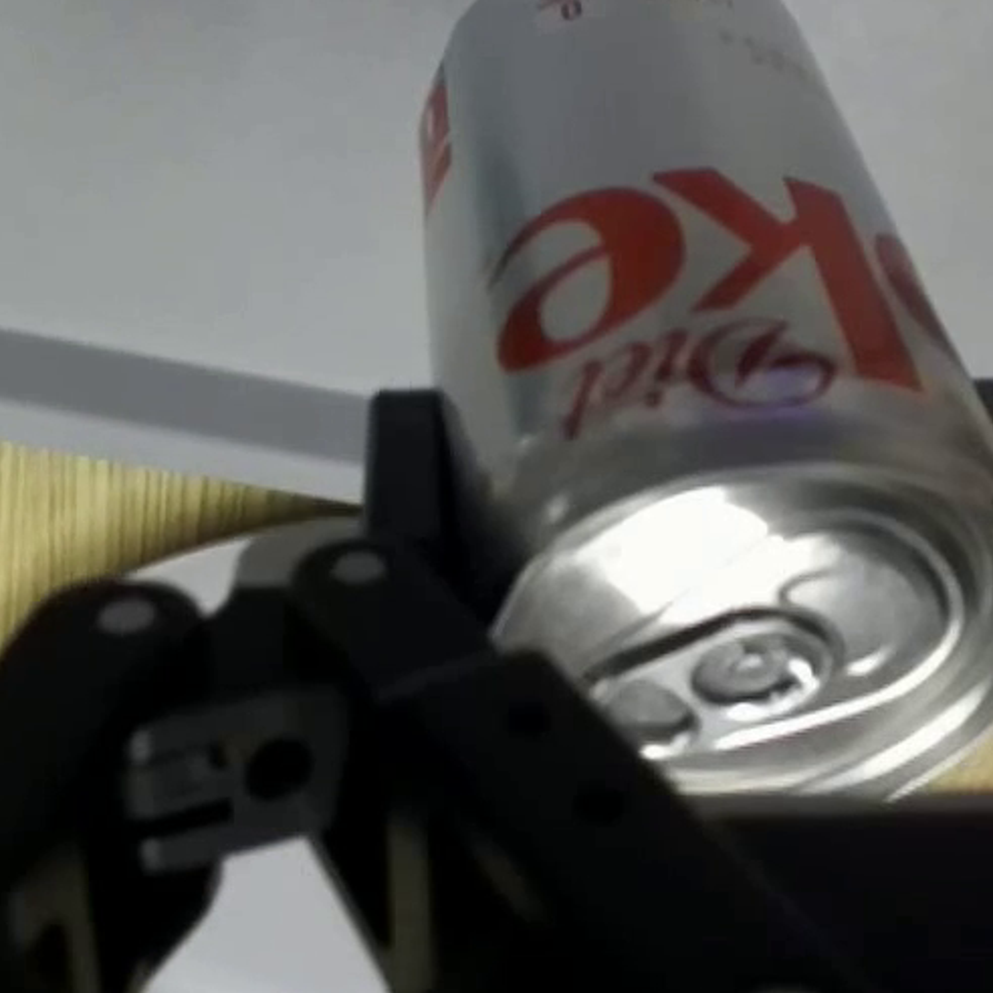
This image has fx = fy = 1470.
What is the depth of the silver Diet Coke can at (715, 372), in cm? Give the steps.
Physical size ~ 5.0 cm
Endpoints: (450, 438), (940, 318)
Size in pixels = sqrt((940 - 450)**2 + (438 - 318)**2) = 504 px
Depth = focal length * physical size / size in pixels = 1470 * 5.0 / 504 = 14.6 cm
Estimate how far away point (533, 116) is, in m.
0.17
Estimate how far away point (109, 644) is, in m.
0.11
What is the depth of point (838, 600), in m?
0.13
